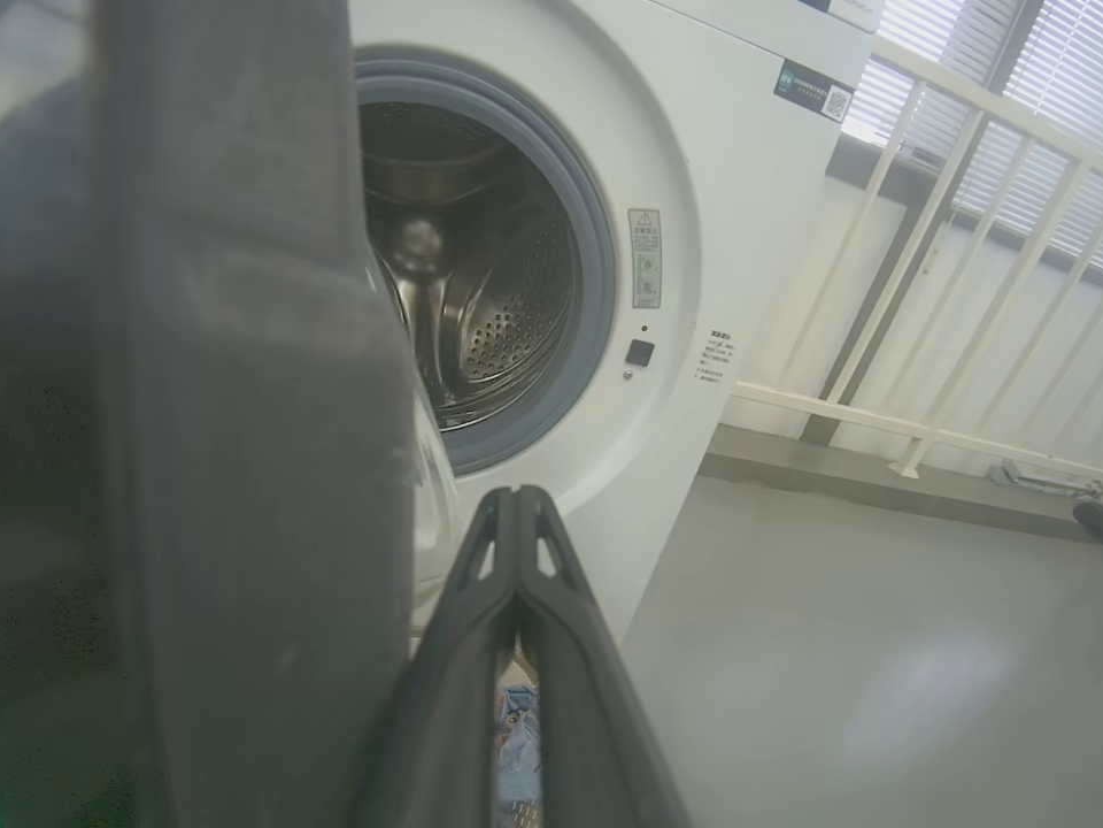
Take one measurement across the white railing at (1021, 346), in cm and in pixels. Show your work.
Actual span ≈ 82.5 cm
Edge pixels: (978, 451), (1101, 155)
Span in pixels = √((1101 - 978)² + (451 - 155)²) = 321 px
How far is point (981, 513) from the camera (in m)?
1.625
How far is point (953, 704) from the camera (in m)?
0.920
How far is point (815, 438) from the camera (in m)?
1.799
